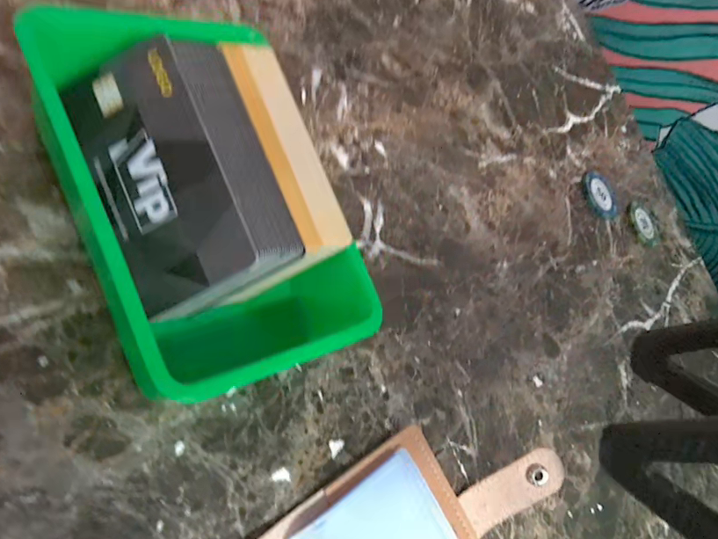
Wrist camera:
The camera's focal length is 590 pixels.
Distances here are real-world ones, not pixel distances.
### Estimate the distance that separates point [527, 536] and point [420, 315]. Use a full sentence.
Measured point to point, point [527, 536] and point [420, 315] are 12.2 centimeters apart.

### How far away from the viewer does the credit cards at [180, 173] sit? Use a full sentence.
From where the picture was taken, the credit cards at [180, 173] are about 21.6 centimeters away.

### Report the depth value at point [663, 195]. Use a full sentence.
Point [663, 195] lies at roughly 54.9 centimeters from the camera.

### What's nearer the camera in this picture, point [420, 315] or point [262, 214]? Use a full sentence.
In the depth comparison of point [420, 315] and point [262, 214], the closer one is point [262, 214].

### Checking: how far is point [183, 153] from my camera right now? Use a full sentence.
From the lens, point [183, 153] is about 21.7 centimeters away.

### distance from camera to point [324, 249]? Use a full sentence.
From the viewpoint of this photo, point [324, 249] is 23.4 centimeters away.

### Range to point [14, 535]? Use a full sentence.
The distance between the lens and point [14, 535] is 18.0 centimeters.

